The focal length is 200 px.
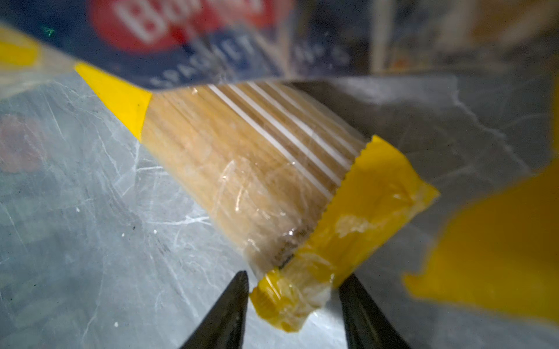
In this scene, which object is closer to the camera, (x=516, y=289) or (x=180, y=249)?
(x=516, y=289)

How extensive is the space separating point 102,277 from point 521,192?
0.931 feet

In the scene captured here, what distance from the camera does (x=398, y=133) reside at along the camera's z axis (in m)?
0.09

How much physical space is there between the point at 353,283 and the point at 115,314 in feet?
0.68

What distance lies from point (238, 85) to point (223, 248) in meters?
0.09

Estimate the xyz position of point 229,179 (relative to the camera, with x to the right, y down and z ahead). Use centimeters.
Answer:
(-2.6, 0.4, 8.2)

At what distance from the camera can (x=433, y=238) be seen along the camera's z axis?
84 mm

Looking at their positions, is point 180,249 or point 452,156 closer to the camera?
point 452,156

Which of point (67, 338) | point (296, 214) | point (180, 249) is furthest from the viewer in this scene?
point (67, 338)

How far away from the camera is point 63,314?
196 millimetres

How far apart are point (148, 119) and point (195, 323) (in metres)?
0.13

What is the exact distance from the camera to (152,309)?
0.15 metres

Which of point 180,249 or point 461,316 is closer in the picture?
point 461,316

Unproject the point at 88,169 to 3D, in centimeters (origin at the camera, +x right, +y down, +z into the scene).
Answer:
(-18.5, 0.1, 17.7)

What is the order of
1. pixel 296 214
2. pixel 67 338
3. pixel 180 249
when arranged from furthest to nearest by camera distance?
pixel 67 338, pixel 180 249, pixel 296 214

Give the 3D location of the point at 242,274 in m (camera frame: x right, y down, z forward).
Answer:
(-0.022, 0.043, 0.084)

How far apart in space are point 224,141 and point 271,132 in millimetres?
21

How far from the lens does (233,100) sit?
8.2cm

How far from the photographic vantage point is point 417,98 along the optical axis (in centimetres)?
8.6

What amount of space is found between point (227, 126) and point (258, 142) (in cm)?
1.6

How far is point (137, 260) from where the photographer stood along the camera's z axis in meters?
0.15

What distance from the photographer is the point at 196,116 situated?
8.8 centimetres

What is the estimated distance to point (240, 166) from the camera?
79 mm
